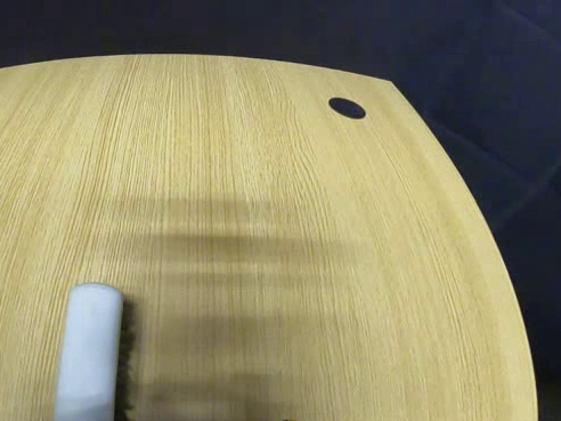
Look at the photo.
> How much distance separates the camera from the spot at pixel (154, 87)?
40.5cm
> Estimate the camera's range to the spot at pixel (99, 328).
17.1cm
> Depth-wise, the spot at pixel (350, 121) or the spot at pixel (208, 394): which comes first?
The spot at pixel (208, 394)
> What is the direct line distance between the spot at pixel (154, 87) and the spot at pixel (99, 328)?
34.3cm
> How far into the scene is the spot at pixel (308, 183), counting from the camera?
34.0cm
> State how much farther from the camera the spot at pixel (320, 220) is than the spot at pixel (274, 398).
11.0cm
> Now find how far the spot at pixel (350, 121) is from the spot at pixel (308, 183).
14.9cm
